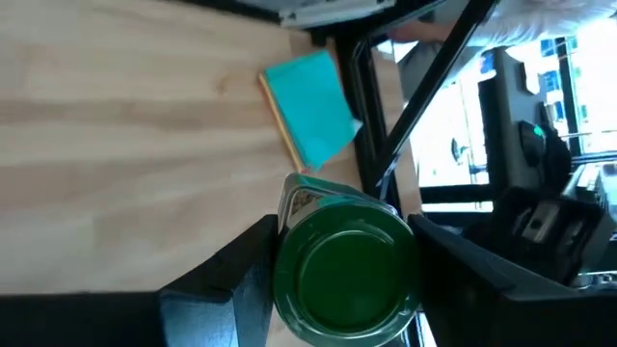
point (27, 152) depth: 21.4cm
point (89, 25) camera distance: 24.8cm
nearer the camera, point (46, 247) or point (382, 121): Point (46, 247)
point (157, 271) depth (from camera): 26.6cm
point (193, 249) z distance from camera: 29.0cm
camera-to-point (416, 259) distance: 8.8cm
d(point (27, 152), point (157, 271)): 12.9cm
